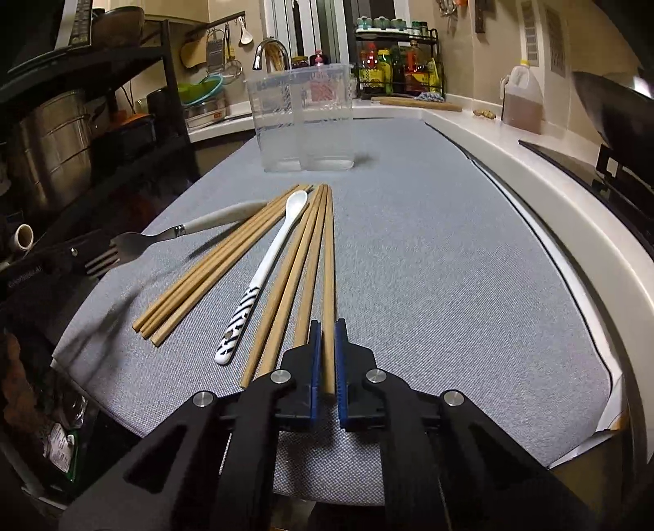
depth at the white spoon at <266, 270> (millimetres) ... 181
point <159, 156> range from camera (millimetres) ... 607
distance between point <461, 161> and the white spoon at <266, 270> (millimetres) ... 352
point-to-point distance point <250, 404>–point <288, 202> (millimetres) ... 214
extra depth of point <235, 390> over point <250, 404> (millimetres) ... 53
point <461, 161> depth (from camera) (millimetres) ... 338
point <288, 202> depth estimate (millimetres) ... 247
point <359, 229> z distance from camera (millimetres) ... 216
